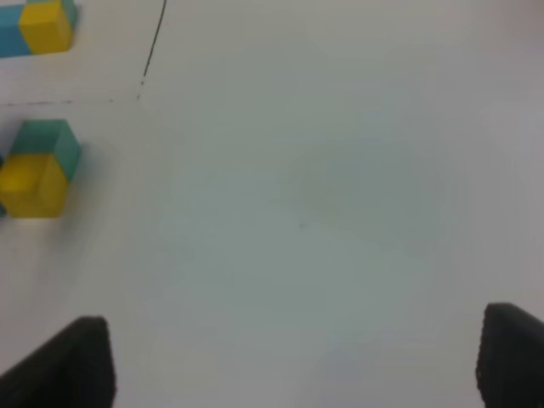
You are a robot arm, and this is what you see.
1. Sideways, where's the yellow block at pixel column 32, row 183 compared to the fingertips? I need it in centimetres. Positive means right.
-16.3
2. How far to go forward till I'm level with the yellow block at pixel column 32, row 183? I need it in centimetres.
22.8
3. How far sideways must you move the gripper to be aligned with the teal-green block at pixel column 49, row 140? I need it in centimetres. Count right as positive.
-16.2
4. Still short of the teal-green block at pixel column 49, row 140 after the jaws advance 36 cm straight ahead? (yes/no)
no
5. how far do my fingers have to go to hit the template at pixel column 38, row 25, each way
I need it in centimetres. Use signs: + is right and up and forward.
-20.7, 4.8, 38.3
